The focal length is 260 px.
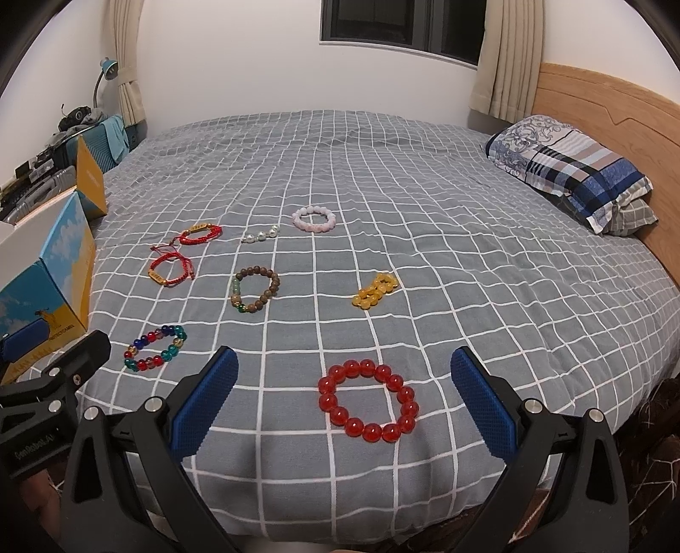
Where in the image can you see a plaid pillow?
(569, 167)

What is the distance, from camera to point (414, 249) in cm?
35.0

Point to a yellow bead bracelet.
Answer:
(375,290)

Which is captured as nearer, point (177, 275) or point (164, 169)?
point (177, 275)

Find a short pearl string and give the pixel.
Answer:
(260, 235)

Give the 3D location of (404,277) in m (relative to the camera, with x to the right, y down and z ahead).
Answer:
(0.068, 0.000, 0.304)

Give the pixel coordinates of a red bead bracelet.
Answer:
(368, 400)

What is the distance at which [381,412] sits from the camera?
18.0 cm

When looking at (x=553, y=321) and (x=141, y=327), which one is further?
(x=553, y=321)

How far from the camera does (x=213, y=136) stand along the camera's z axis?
86.5 centimetres

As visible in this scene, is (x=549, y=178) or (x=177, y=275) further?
(x=549, y=178)

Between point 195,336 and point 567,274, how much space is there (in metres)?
0.531

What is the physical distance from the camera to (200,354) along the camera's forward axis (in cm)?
20.2

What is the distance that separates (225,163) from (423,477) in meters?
0.840

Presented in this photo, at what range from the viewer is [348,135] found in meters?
0.873

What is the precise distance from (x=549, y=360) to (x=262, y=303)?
31.3 centimetres

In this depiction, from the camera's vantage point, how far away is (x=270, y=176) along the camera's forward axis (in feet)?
1.846

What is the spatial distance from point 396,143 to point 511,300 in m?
0.794

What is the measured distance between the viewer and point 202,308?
0.810 ft

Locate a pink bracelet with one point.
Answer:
[314, 219]

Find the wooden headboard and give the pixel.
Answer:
(603, 98)

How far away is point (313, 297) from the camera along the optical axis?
0.270m

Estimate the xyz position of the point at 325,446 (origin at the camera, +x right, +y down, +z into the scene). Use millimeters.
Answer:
(-15, 116, 153)
